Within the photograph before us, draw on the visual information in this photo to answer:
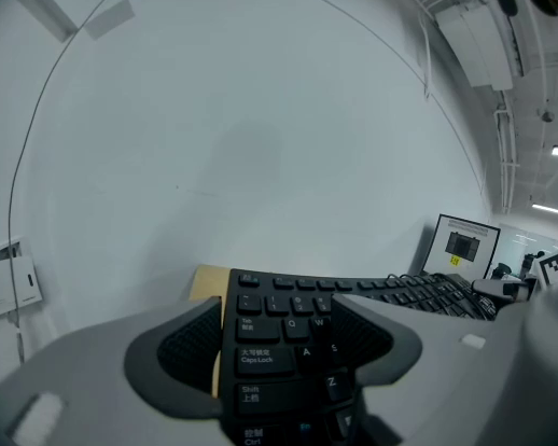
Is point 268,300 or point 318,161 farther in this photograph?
point 318,161

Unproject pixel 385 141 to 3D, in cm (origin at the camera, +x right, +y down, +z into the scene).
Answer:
(23.5, -17.8, 29.8)

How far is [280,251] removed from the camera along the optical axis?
11.32 inches

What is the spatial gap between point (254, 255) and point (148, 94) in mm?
345

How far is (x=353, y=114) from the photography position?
0.271 meters

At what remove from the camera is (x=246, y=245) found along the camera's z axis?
0.273 metres

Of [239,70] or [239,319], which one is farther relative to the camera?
[239,70]

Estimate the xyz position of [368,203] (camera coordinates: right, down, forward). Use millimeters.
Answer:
(189, -41, 315)

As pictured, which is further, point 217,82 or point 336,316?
point 217,82

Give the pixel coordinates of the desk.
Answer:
(209,287)

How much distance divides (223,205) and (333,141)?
0.227 m

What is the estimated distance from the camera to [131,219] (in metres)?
0.222

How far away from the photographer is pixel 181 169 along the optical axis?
23.0cm

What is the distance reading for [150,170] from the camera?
0.723ft

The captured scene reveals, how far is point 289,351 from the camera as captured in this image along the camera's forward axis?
0.071 meters

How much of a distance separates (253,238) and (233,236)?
3.5cm

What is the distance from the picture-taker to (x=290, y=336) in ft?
0.259

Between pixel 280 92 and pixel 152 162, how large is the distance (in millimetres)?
249
